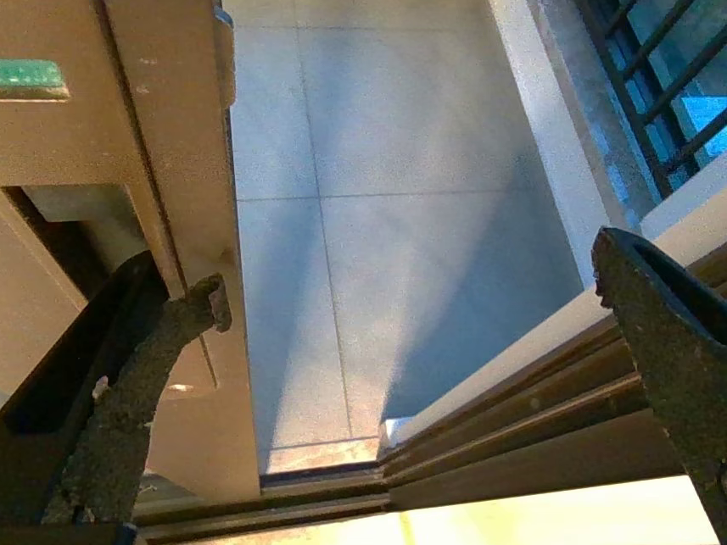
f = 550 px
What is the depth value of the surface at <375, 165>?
Roughly 148.1 cm.

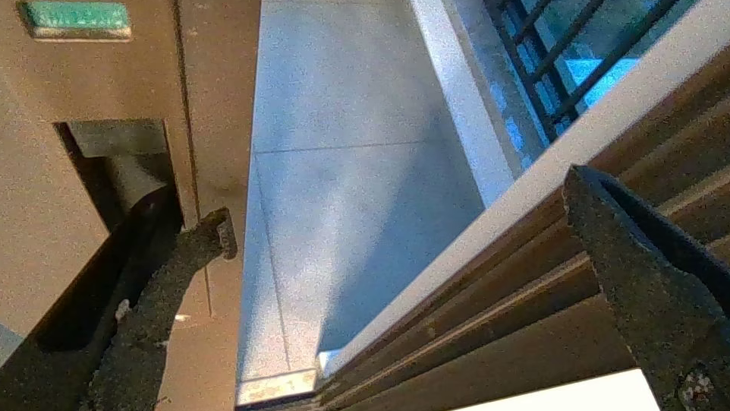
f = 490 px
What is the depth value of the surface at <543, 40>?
Roughly 133.0 cm.

